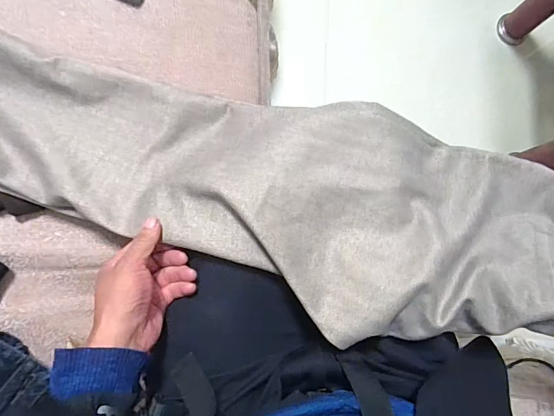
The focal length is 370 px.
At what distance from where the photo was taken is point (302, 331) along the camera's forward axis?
41.2cm

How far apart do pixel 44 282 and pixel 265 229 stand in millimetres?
288

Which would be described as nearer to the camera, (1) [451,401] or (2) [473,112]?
(1) [451,401]

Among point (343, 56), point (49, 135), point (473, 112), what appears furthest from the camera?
point (343, 56)

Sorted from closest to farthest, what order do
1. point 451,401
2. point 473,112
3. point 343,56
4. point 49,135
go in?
point 451,401, point 49,135, point 473,112, point 343,56

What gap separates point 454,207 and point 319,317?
206 mm

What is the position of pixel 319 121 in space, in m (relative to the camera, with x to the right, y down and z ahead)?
(0.051, -0.099, 0.434)

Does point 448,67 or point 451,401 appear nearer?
point 451,401

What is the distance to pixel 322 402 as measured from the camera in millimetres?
356

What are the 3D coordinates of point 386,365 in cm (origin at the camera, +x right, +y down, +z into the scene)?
(12.6, 17.9, 41.4)

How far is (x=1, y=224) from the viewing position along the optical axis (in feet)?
1.539

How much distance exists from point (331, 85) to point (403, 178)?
75.3 cm

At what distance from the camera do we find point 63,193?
1.428ft

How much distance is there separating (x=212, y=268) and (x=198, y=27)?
12.76 inches

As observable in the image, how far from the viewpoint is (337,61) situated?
3.582 feet

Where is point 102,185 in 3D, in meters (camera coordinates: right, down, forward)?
(-0.200, -0.025, 0.452)

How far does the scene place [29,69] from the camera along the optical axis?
17.90 inches

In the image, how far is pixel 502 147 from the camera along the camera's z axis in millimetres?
946

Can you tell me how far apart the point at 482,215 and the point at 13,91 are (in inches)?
22.41

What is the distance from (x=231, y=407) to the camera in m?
0.389

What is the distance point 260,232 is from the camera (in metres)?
0.389

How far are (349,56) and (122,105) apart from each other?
31.25 inches

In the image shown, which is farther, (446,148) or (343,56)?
(343,56)
